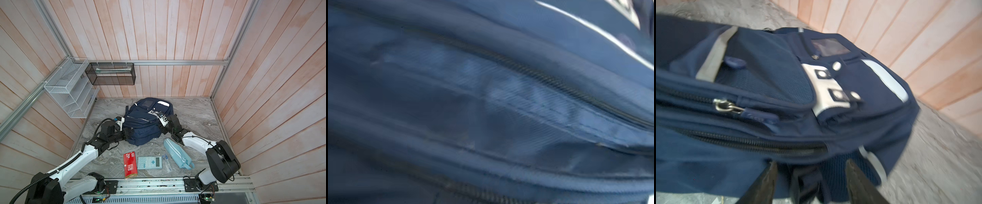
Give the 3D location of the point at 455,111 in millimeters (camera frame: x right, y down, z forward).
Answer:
(-11, 3, 93)

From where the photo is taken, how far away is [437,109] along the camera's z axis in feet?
0.305

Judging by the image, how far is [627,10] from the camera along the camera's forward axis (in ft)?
0.826

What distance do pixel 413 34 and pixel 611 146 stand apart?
0.292ft

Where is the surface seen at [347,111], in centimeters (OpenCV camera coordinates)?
(-4.1, 0.3, 8.8)

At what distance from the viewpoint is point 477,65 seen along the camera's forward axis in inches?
3.73

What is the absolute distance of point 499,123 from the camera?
9.3 centimetres

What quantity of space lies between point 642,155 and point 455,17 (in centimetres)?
10.0

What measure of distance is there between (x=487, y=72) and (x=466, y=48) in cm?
1.0

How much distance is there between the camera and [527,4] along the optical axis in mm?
105

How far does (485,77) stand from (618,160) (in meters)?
0.067

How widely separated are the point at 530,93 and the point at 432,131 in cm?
3.6

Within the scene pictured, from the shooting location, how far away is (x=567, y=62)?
3.77 inches

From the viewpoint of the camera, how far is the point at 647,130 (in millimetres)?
115

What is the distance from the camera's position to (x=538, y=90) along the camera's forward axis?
97 mm

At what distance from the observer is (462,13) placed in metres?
0.095

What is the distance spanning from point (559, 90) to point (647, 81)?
64 millimetres

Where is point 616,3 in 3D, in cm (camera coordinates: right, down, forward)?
(12.6, -9.3, 24.4)
